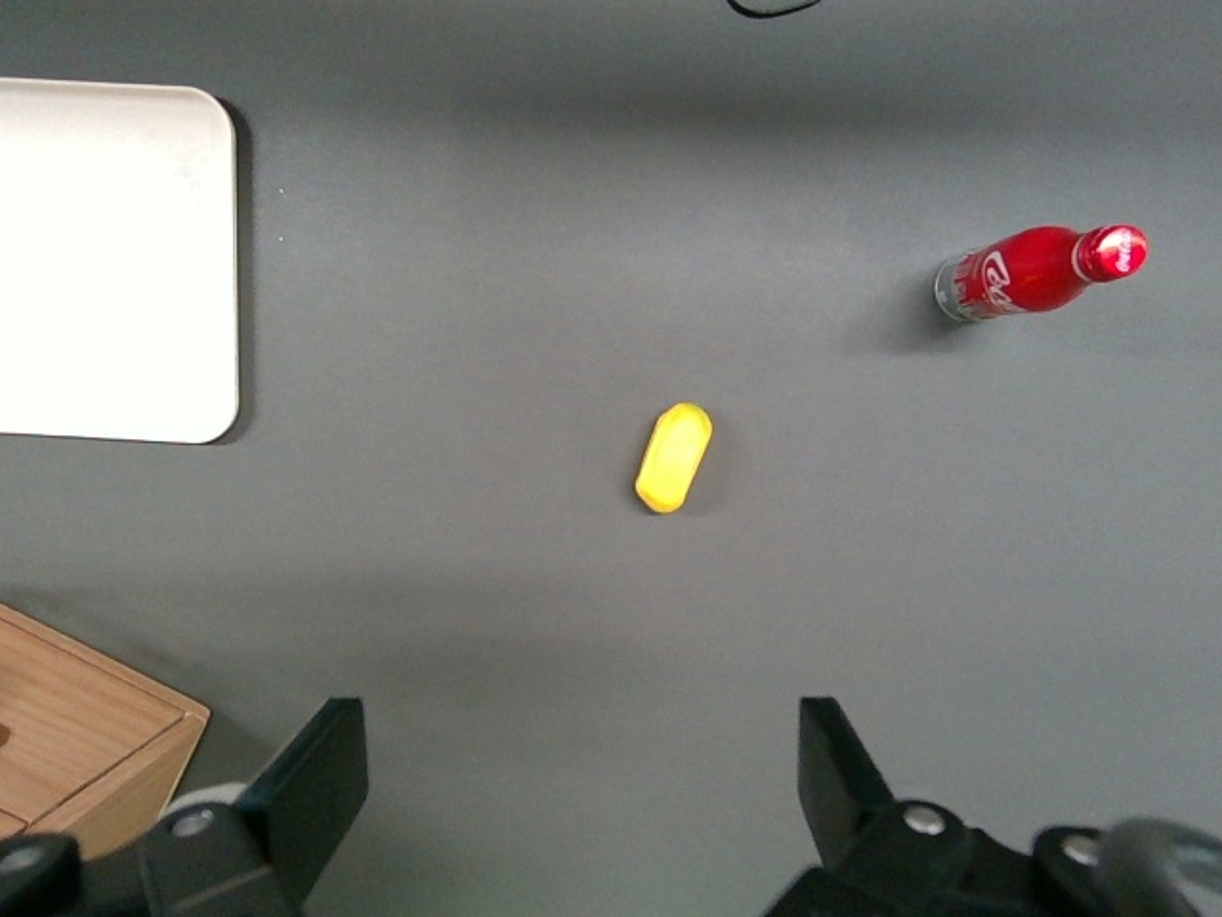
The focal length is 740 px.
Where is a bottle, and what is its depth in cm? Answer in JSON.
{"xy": [1032, 270], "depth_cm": 42.9}
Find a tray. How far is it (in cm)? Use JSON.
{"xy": [115, 258], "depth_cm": 56.1}
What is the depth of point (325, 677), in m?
0.605
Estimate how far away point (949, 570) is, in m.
0.584
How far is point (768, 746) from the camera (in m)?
0.607
